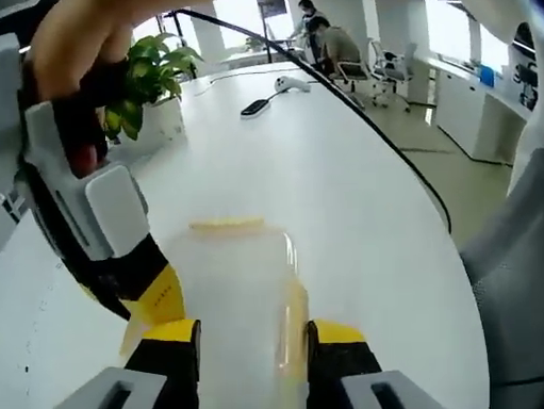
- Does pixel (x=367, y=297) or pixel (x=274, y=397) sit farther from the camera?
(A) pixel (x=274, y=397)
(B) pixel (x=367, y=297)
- (B)
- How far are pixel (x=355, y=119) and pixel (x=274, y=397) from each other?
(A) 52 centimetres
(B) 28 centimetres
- (A)
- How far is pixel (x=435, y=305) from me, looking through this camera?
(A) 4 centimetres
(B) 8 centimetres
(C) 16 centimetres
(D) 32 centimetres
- (C)
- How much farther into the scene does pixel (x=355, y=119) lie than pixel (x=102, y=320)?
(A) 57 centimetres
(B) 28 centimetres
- (B)
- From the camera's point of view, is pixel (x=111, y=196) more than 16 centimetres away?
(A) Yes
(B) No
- (B)
